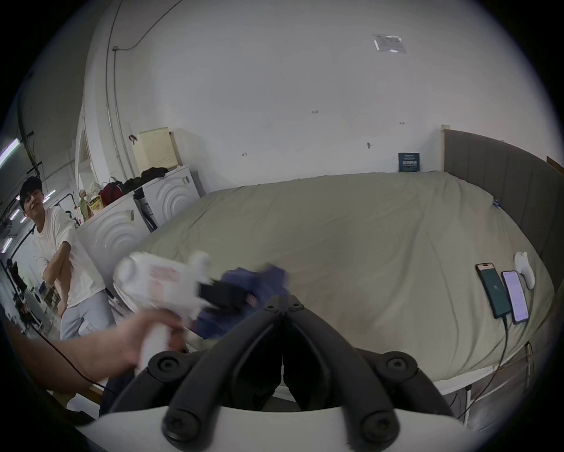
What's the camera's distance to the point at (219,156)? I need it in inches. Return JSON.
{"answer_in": 54.8}
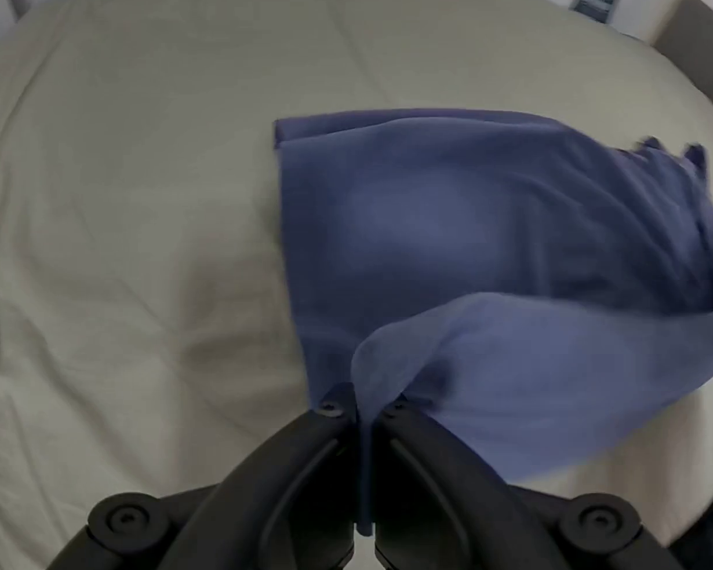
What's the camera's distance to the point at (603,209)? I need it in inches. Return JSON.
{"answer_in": 8.8}
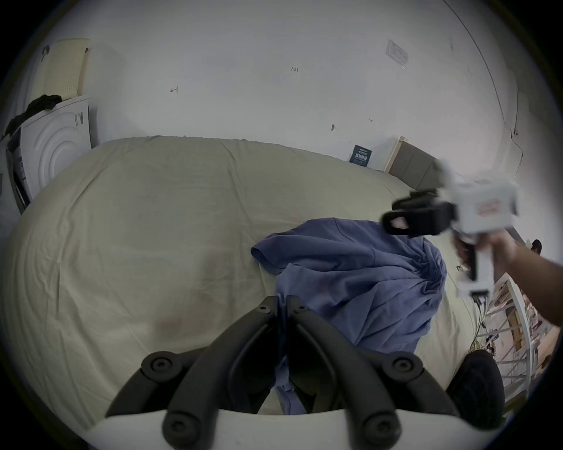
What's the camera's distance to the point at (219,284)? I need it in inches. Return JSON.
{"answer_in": 7.5}
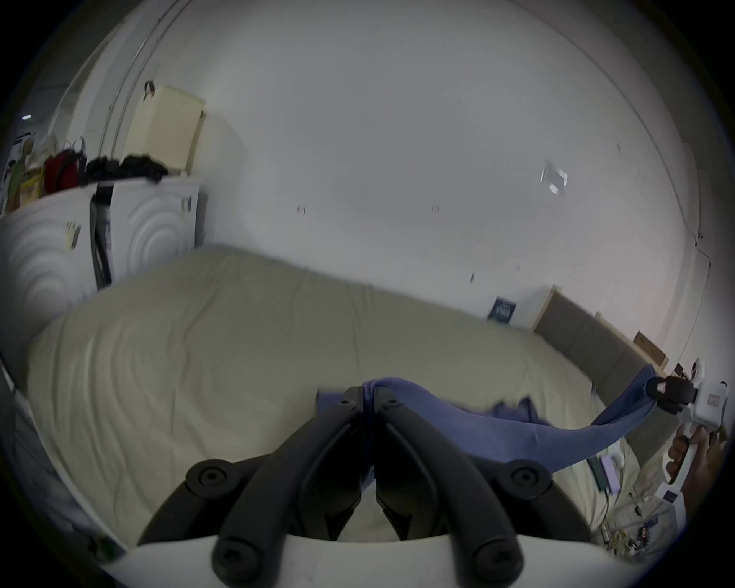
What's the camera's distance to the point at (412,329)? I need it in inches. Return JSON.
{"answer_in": 29.8}
